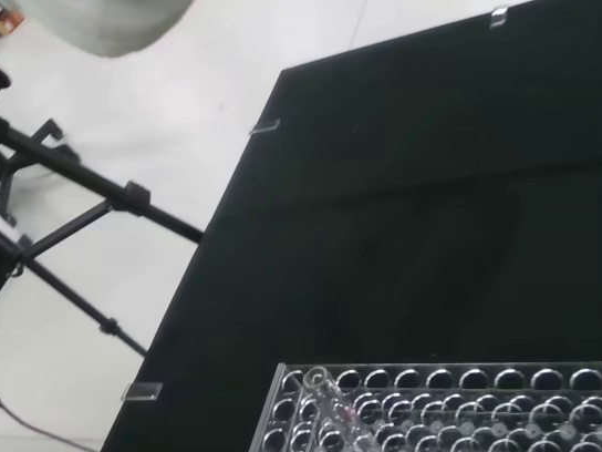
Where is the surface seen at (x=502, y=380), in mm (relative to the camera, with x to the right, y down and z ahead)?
(136, 104, 457)

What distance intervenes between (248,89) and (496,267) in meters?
2.008

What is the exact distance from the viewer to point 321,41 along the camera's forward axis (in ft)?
7.495

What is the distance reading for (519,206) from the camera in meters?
0.648

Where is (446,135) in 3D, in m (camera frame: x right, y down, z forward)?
(0.168, -0.104, 0.775)

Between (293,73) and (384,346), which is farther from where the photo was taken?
(293,73)

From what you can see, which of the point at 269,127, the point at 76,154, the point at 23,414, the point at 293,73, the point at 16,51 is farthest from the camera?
the point at 16,51

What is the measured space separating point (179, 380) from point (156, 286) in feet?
4.638

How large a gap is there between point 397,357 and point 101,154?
92.66 inches

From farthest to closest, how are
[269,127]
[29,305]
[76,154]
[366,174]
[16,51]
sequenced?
[16,51]
[76,154]
[29,305]
[269,127]
[366,174]

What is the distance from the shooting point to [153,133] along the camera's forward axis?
8.738ft

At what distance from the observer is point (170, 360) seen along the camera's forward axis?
712 mm

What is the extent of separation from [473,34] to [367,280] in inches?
16.79

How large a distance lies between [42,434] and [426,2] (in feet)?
5.448

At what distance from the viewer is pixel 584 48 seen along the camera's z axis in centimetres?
77.9

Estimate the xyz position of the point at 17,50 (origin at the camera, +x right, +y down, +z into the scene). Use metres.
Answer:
(-1.674, -1.040, 4.056)

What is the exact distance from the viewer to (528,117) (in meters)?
0.734

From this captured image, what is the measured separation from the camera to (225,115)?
2481 mm

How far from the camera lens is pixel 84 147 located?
2.832 metres

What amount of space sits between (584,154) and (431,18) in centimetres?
148.1

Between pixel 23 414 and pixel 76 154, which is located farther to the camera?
pixel 76 154

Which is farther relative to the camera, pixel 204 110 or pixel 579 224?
pixel 204 110

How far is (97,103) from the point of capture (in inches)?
120.93
